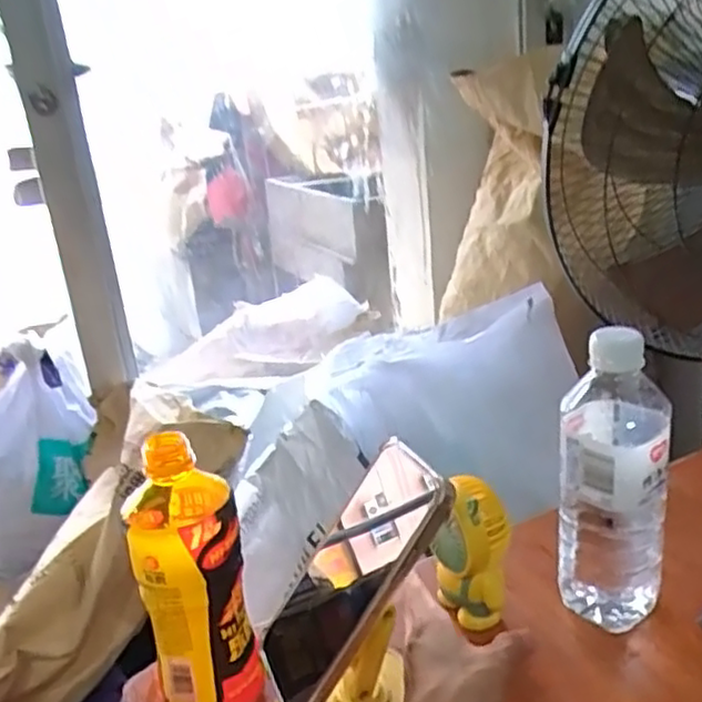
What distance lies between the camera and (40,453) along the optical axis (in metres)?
1.065

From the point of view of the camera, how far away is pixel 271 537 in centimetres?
71.2

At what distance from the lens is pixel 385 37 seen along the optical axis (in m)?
1.433

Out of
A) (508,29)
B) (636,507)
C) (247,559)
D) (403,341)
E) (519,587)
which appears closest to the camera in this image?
(636,507)

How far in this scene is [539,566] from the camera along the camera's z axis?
57.3 centimetres

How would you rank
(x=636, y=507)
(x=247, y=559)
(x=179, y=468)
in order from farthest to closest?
(x=247, y=559) → (x=636, y=507) → (x=179, y=468)

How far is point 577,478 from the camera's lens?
0.483 meters

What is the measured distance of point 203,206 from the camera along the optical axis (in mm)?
2610

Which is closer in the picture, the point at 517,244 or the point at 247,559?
the point at 247,559

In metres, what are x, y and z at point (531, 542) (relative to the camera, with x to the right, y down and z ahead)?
(0.150, 0.159, 0.593)

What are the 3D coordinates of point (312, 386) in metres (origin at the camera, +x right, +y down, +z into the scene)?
(-0.055, 0.050, 1.008)

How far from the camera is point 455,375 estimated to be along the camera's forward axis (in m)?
1.079

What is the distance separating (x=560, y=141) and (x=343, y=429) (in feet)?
1.423

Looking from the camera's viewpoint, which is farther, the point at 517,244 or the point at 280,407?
the point at 517,244

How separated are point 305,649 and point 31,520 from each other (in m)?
0.761

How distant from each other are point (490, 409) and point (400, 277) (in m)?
0.756

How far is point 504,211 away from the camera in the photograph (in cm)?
117.7

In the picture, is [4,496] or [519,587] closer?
[519,587]

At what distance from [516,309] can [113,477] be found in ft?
2.042

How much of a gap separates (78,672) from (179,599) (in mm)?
459

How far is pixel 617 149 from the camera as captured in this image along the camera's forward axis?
573 millimetres

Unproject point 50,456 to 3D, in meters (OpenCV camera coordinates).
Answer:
(-0.458, 0.160, 1.071)

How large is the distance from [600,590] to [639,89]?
37.5cm
